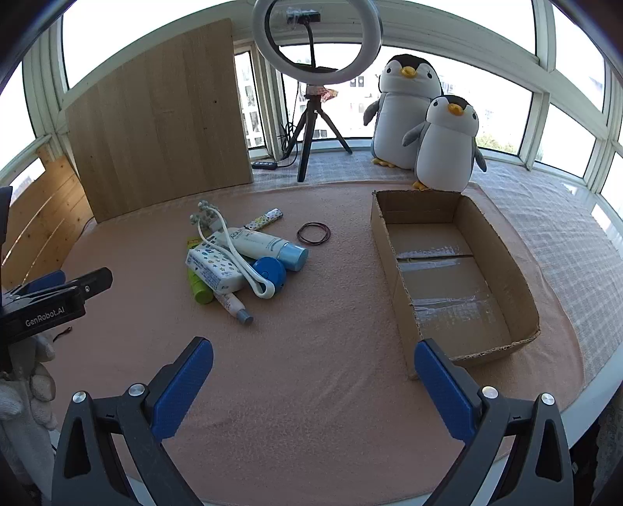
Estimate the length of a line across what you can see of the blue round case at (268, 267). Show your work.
Real size: about 4.6 cm
Opposite edges: (260, 258), (284, 283)
Size in the image = sqrt((284 - 260)^2 + (283 - 258)^2) = 35 px
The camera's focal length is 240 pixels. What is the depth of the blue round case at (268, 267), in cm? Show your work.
Depth = focal length * real size / size in the image = 240 * 4.6 / 35 = 31.5 cm
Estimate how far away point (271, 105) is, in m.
0.46
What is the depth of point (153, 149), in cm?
42.9
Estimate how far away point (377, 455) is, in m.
0.18
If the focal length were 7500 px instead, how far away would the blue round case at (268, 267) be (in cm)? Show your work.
Depth = focal length * real size / size in the image = 7500 * 4.6 / 35 = 985.7 cm
